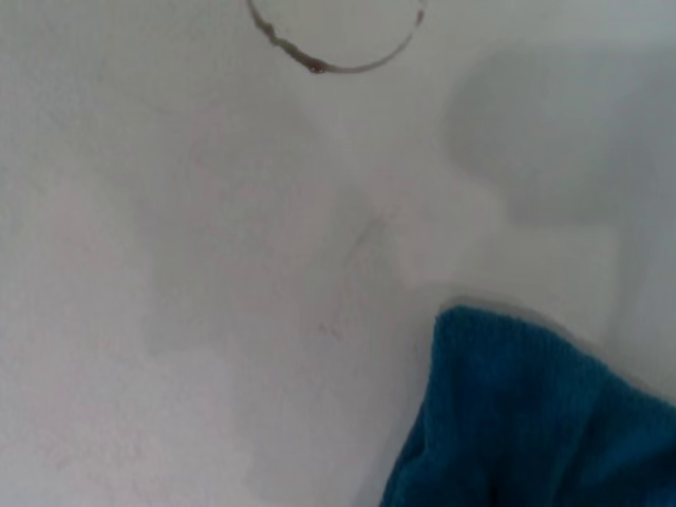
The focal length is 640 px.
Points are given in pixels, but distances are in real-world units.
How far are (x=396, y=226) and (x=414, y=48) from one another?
0.06m

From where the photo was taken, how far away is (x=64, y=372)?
0.657 feet

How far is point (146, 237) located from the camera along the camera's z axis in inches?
8.00

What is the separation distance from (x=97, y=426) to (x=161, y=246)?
5.9 cm

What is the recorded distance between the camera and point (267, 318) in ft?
0.68

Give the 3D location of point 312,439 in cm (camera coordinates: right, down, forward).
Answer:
(-1.1, 6.0, 20.8)

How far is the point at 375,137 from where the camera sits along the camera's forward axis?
8.38 inches

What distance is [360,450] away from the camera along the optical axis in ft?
0.69

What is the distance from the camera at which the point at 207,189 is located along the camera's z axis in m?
0.21

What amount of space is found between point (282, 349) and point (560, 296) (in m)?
0.10

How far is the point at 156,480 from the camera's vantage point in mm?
203

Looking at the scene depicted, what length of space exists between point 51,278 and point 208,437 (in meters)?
0.07

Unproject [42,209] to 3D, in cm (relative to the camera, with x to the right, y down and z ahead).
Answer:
(-9.4, -1.4, 20.0)

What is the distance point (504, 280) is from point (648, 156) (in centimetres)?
6.7

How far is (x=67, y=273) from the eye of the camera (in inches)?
7.89

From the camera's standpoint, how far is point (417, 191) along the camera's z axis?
214mm

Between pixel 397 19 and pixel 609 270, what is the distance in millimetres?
112

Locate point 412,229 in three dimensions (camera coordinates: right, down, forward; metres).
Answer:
(0.023, -0.008, 0.214)
